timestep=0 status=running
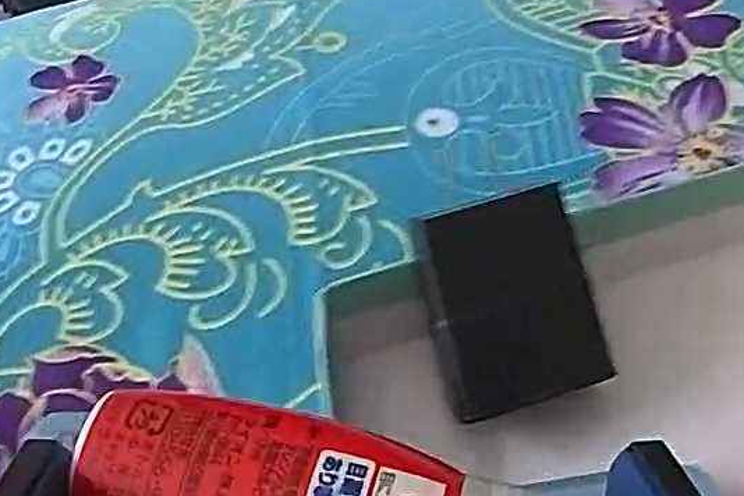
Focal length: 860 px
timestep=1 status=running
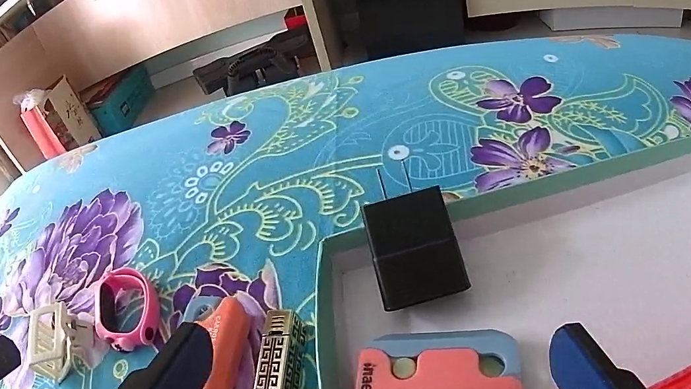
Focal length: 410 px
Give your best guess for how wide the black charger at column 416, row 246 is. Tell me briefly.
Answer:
Looks like 3.9cm.
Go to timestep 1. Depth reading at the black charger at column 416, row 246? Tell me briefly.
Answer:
Approximately 18.2cm.
